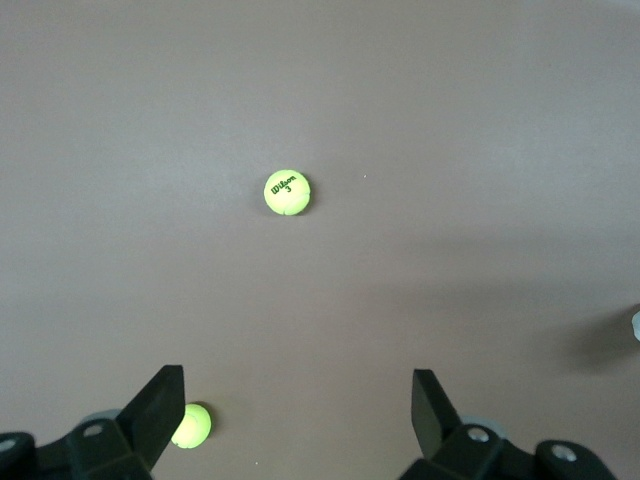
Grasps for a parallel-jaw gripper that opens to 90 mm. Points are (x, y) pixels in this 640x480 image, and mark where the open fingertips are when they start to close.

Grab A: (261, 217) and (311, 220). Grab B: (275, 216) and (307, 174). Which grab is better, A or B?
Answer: B

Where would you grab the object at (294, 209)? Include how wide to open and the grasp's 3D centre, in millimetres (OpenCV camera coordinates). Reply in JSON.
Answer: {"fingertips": [[286, 221], [291, 164]], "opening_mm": 87, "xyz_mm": [-52, -78, 590]}

